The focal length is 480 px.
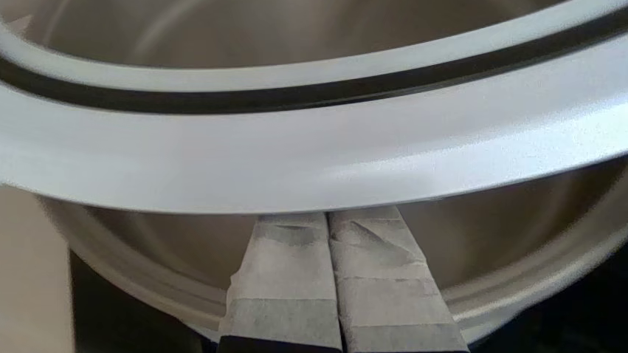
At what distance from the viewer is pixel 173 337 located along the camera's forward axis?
0.270 metres

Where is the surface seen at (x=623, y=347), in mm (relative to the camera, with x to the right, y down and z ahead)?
(166, 92, 274)

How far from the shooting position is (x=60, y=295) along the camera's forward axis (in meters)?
0.284

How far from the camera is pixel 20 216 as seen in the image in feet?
1.033

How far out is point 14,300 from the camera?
0.284 metres

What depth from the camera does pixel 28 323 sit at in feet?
0.907

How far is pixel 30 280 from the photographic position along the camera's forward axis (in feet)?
0.953

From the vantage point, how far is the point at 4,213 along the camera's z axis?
1.042 ft

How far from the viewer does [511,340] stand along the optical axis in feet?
0.900

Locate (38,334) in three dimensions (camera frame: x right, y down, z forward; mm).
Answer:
(-164, 94, 273)

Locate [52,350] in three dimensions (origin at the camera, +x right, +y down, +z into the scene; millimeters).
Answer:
(-152, 101, 268)

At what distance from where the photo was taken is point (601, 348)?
27.4cm
